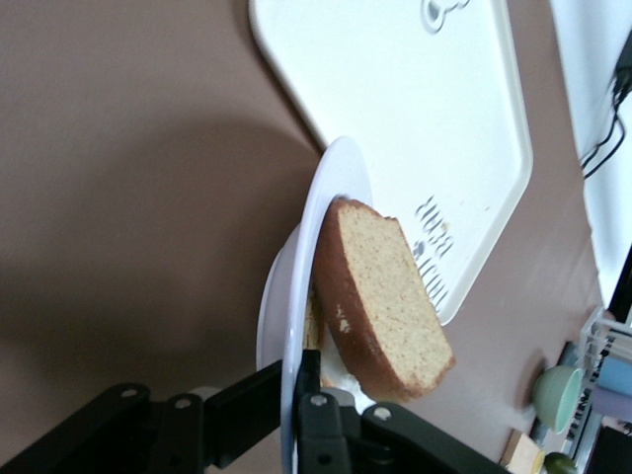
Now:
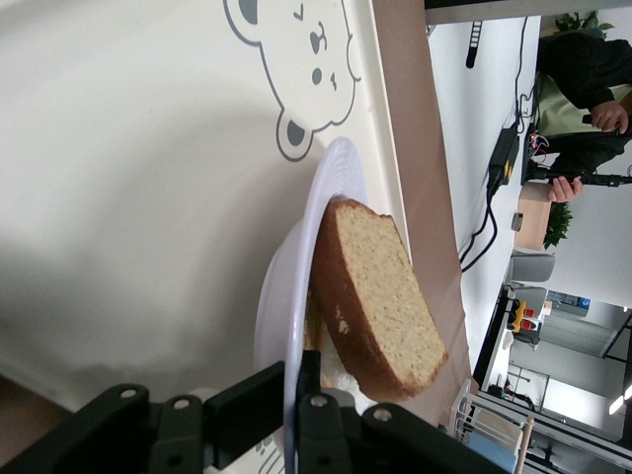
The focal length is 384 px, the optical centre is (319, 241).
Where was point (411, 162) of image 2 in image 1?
[523, 53]
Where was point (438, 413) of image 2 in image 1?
[565, 331]
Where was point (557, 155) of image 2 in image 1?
out of view
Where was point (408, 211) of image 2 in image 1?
[523, 100]
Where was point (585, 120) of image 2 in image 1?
out of view
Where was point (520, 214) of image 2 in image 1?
out of view
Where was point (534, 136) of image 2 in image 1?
out of view
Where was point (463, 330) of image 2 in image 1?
[591, 248]
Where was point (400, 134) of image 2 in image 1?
[512, 25]
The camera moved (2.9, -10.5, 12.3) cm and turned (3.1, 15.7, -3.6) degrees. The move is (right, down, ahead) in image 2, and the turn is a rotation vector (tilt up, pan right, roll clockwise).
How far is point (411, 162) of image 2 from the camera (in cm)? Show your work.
Same point in image 1: (523, 53)
Lens distortion: small
Without the rotation = (523, 53) rotated by (-3.1, -15.7, 3.6) degrees = (409, 103)
Disparity in y = 103 - 162 = -59 px
Pixels from centre = 103 - 241 = -138 px
Depth = (focal length * move down - pixels from centre * move ahead) / disparity = (384 * (-10.5) - (-138) * 12.3) / (-59) = (-4032 - (-1697.4)) / (-59) = -2334.6 / (-59) = 39.6 cm
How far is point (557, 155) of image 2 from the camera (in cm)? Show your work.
Same point in image 1: out of view, so can't triangulate
Estimated depth ≈ 148.2 cm
